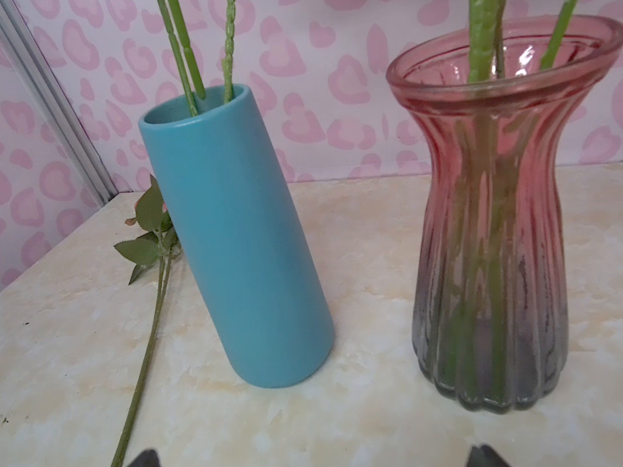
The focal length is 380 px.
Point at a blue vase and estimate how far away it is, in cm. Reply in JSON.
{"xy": [211, 152], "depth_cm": 21.7}
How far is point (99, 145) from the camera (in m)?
0.758
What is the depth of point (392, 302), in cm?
37.0
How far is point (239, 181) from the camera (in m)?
0.230
